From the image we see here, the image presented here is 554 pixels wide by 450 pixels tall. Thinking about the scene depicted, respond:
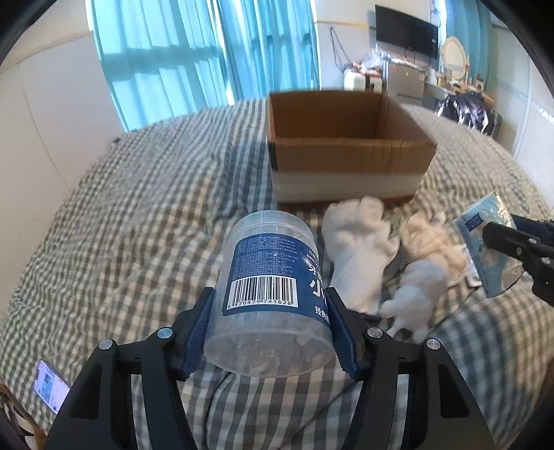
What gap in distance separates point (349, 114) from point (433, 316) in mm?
363

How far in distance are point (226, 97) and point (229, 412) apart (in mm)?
2307

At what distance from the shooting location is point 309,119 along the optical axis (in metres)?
0.368

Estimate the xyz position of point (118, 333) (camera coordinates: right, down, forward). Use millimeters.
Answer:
(-187, 125, 175)

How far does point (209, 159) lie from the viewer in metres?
0.383

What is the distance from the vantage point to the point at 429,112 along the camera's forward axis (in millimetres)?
473

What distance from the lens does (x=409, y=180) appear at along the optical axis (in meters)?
0.256

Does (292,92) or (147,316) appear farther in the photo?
(292,92)

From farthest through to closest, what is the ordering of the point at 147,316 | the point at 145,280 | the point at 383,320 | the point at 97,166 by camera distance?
1. the point at 97,166
2. the point at 145,280
3. the point at 147,316
4. the point at 383,320

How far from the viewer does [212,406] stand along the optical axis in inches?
4.99

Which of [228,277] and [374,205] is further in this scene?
[374,205]

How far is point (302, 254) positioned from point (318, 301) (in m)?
0.025

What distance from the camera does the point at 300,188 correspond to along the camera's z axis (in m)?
0.269

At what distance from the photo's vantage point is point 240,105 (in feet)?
1.831

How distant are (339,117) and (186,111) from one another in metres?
1.138

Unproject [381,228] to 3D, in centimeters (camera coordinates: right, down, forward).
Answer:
(10.4, 0.3, 19.5)

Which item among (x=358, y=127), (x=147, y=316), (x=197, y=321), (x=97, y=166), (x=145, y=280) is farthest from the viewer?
(x=97, y=166)

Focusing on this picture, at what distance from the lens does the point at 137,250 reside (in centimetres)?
26.2

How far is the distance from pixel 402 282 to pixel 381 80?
1.871 m

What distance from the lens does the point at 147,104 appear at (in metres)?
0.794

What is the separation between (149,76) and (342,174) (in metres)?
1.105

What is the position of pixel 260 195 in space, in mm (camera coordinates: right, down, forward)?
(-24, -44, 318)

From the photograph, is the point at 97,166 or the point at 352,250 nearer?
the point at 352,250
